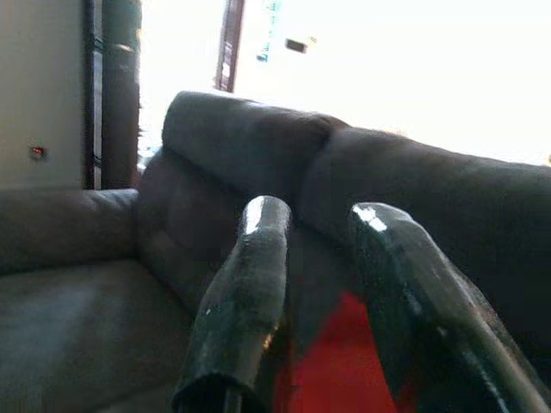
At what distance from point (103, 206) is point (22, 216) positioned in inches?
6.81

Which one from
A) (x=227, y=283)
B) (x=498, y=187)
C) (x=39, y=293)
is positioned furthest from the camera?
(x=39, y=293)

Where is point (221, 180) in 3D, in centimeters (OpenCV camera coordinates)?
(-11.9, -5.3, 80.6)

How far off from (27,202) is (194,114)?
451 mm

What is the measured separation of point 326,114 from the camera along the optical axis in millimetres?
700

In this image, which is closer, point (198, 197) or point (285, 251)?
point (285, 251)

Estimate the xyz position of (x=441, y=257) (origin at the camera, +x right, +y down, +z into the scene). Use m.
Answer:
(0.032, 0.010, 0.068)

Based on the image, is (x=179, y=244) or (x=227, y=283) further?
(x=179, y=244)

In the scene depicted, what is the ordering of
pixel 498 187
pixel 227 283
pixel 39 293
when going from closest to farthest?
pixel 227 283 → pixel 498 187 → pixel 39 293

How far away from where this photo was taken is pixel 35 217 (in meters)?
0.853

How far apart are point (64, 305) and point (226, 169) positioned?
0.452 m

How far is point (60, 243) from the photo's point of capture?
866mm

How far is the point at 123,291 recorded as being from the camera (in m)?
0.818

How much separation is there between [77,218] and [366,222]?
95.4cm

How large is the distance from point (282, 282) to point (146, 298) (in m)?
0.829

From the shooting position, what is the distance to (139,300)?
2.632 ft

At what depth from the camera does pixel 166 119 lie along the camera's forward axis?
39.39 inches

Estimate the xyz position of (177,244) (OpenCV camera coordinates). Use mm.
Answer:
(-225, 96, 835)

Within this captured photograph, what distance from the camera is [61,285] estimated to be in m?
0.800

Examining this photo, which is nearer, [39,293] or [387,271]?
[387,271]

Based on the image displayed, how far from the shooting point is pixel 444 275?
62mm

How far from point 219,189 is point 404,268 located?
2.460ft

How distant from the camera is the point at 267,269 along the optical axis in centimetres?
6.2
